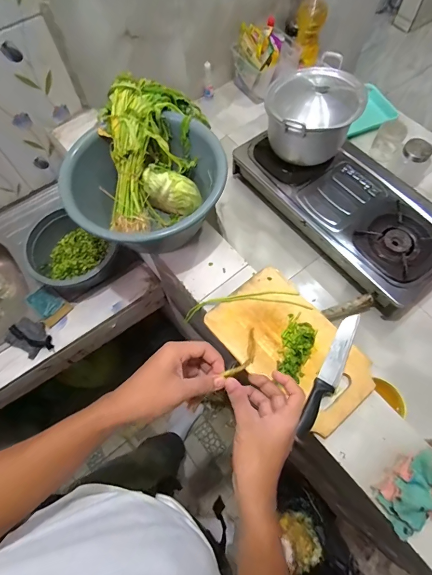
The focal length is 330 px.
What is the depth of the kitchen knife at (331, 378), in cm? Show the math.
Edges: (356, 314), (300, 441)
Real size across the view: about 24.3 cm
Size in the image = sqrt((356 - 300)^2 + (441 - 314)^2) = 139 px
Distance = focal length * real size / size in the image = 330 * 24.3 / 139 = 57.7 cm
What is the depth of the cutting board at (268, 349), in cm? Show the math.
Edges: (235, 292), (355, 410)
Real size across the view: about 31.3 cm
Size in the image = sqrt((355 - 235)^2 + (410 - 292)^2) = 168 px
Distance = focal length * real size / size in the image = 330 * 31.3 / 168 = 61.5 cm
